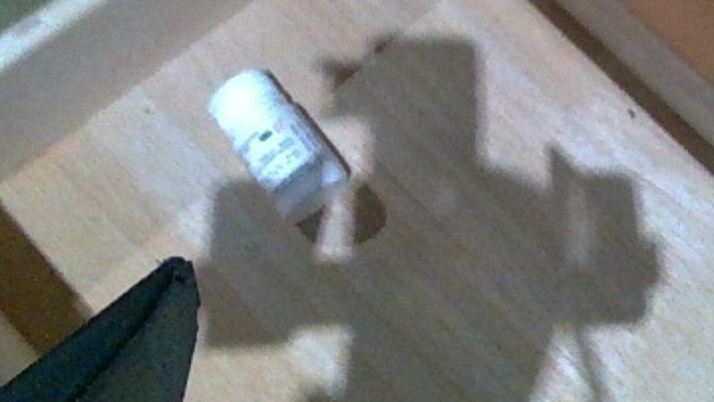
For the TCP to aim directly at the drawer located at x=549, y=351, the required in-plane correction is 2.9 cm to the right and 15.4 cm down.
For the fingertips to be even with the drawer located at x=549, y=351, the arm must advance 13.4 cm.
